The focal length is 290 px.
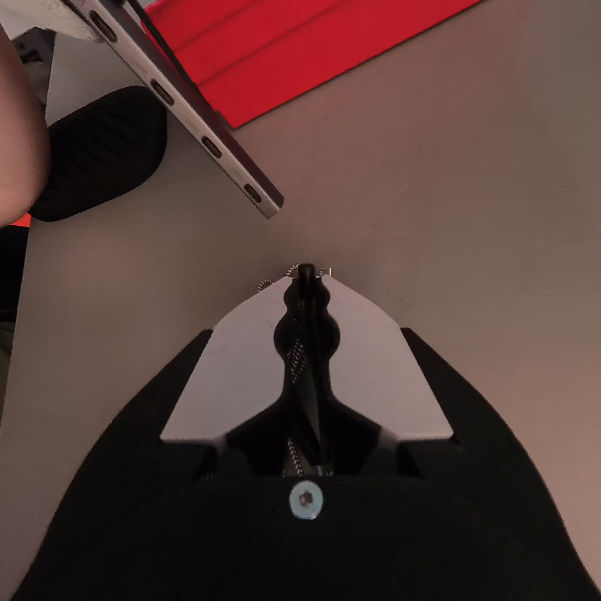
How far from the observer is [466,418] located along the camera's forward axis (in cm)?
6.7

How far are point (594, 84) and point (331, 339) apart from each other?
0.804 ft

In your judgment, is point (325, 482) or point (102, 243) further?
point (102, 243)

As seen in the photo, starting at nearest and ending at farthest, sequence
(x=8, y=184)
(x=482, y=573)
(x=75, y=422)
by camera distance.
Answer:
1. (x=482, y=573)
2. (x=75, y=422)
3. (x=8, y=184)

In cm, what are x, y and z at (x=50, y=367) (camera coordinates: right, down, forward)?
(-22.5, 6.0, 27.3)

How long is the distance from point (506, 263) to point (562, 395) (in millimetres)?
76

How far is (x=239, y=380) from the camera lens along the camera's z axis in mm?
79

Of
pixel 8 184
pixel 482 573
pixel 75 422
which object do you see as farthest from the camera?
pixel 8 184

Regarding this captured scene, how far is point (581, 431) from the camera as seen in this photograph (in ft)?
0.46

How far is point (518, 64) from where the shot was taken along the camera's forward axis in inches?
7.72

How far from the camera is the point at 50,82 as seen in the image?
1.357 ft

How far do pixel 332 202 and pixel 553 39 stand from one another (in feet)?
0.61

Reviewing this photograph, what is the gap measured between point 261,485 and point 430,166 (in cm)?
21.8

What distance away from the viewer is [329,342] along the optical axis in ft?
0.32

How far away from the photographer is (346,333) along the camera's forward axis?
0.306 ft

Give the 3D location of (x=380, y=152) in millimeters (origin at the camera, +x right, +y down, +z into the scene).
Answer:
(61, -112, 215)

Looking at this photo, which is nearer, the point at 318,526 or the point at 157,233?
the point at 318,526

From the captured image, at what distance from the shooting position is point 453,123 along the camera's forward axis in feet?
0.66

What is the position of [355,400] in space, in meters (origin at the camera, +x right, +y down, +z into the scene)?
(0.014, 0.025, 0.072)

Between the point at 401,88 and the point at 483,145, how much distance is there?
0.272 ft

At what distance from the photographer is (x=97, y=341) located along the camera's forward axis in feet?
0.86
